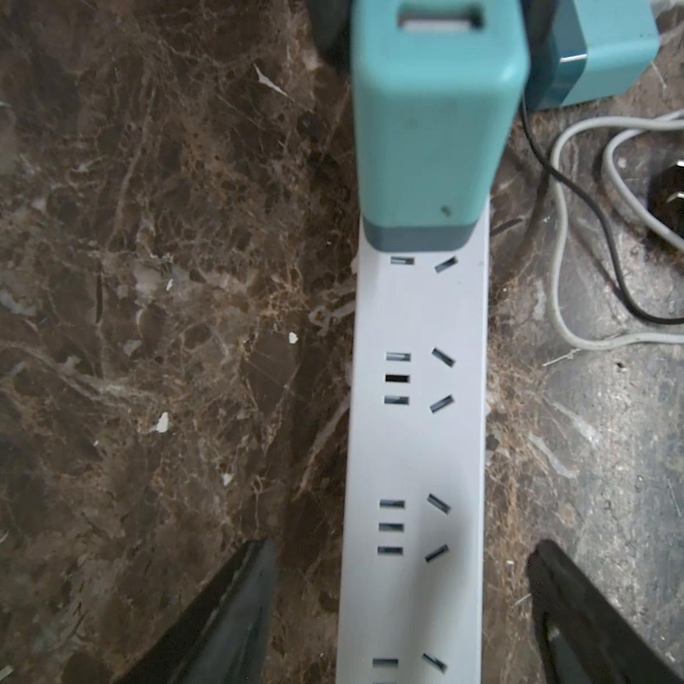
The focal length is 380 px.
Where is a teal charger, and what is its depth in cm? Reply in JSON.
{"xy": [440, 55], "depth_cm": 5.2}
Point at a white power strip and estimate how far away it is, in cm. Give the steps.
Pixel: (413, 514)
Edges: (349, 445), (484, 448)
Size in the image = √((484 − 349)² + (448 − 445)²) = 135 px
Real size ≈ 4.2 cm
Depth = focal length × real size / size in the image = 380 × 4.2 / 135 = 11.8 cm
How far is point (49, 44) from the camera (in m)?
0.157
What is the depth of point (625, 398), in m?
0.155
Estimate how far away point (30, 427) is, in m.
0.143
